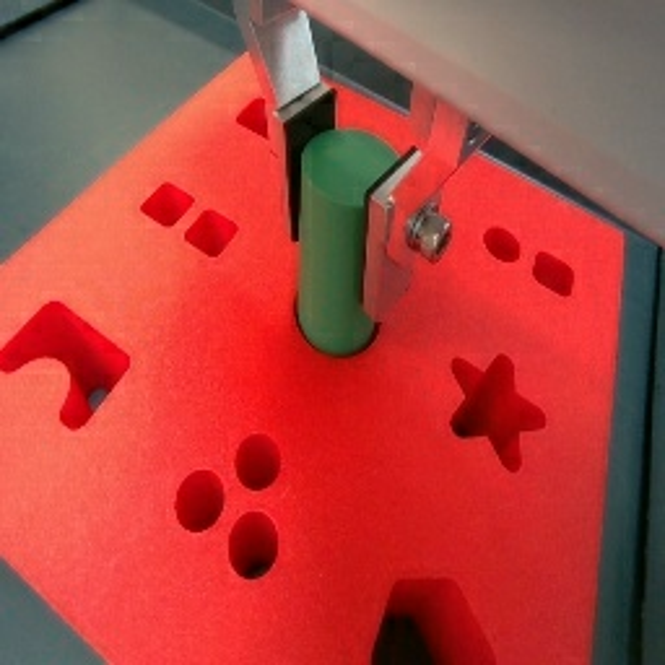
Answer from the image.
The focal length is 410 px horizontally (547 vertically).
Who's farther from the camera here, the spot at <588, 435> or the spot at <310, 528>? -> The spot at <588, 435> is the farther one.
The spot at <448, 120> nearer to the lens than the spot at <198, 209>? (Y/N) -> Y.
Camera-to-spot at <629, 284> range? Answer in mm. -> 260 millimetres.
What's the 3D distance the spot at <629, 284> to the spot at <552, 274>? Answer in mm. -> Roughly 107 millimetres in a straight line.
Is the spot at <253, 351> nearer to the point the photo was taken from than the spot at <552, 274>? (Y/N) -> Y.
